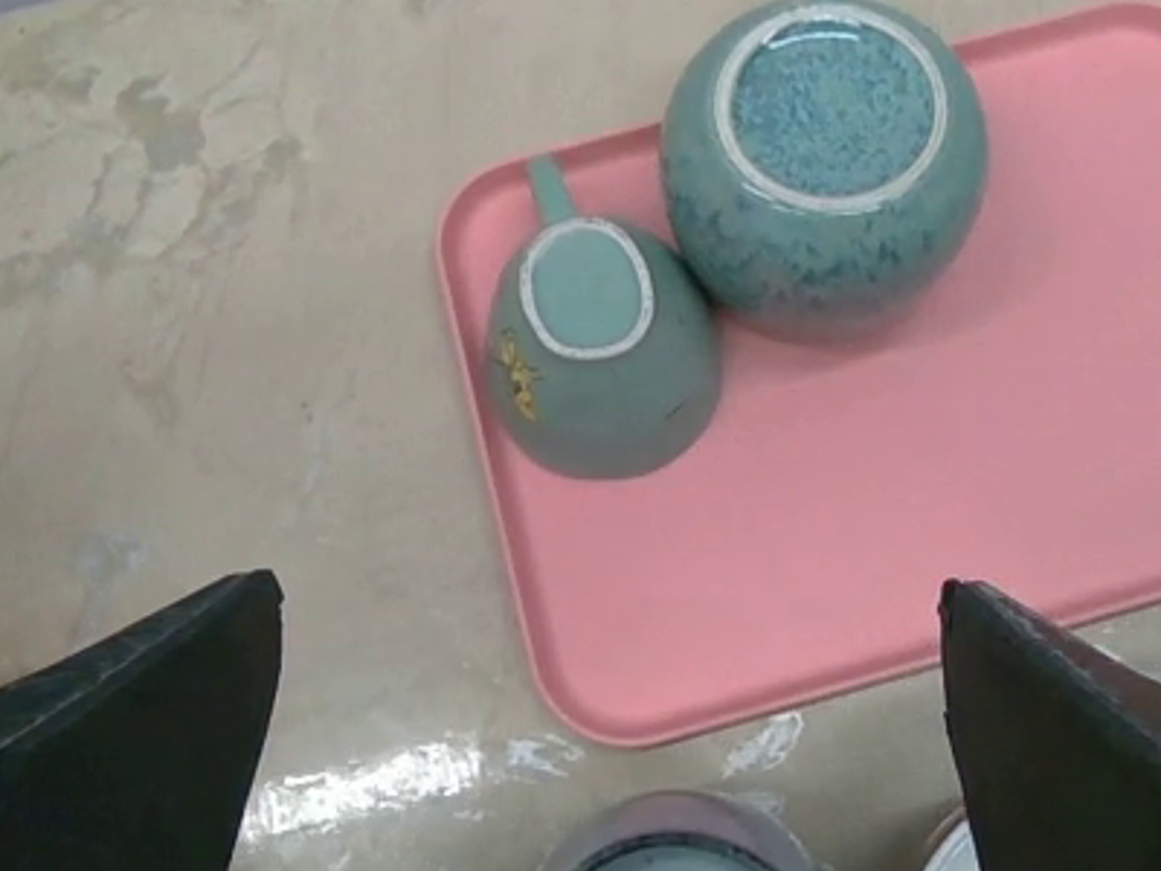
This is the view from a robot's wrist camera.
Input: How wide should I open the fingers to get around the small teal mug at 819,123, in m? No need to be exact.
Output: Somewhere near 0.10 metres.
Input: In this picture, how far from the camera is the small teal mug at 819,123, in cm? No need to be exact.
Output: Close to 35 centimetres.
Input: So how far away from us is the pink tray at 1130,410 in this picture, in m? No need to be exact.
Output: It's 0.40 metres away.
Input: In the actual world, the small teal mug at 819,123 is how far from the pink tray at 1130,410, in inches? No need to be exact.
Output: roughly 6 inches
